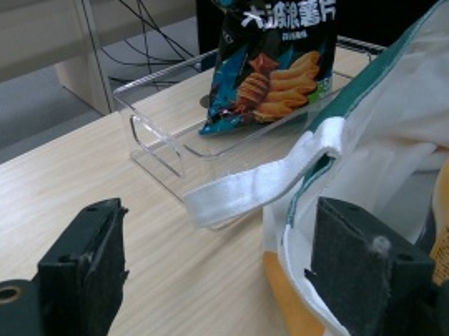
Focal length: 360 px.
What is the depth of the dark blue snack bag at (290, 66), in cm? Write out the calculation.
Real size ≈ 11.9 cm
Opposite edges: (215, 66), (331, 66)
Size in the image = 331 - 215 = 116 px
Distance from the camera = focal length · real size / size in the image = 360 · 11.9 / 116 = 36.9 cm
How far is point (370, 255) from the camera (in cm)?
7.6
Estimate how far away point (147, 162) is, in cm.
39.3
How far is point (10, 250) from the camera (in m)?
0.317
